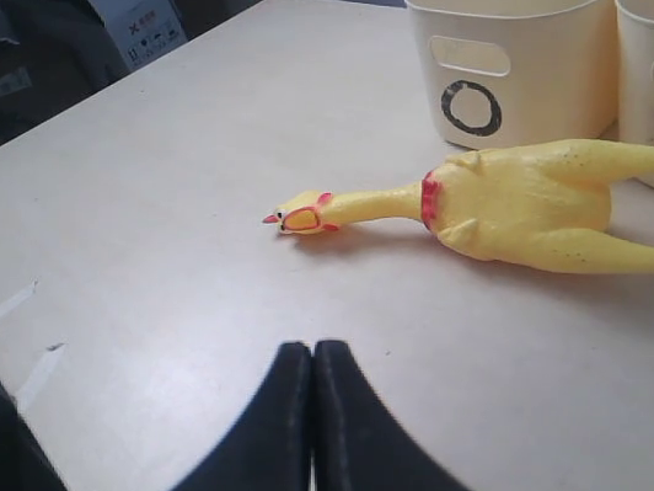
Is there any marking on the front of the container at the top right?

Yes, it has a dark circular ring drawn or printed on its front.

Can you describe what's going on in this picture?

A yellow rubber chicken lies on its side across a pale, smooth surface, with cream-colored containers behind it. The dark gripper points in from the bottom of the view, and a dark box-like object with printed symbols sits in the upper left corner.

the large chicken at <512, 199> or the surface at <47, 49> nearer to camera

large chicken at <512, 199>

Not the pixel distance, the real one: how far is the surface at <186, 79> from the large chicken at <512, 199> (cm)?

63.1

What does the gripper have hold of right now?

Nothing that can be seen

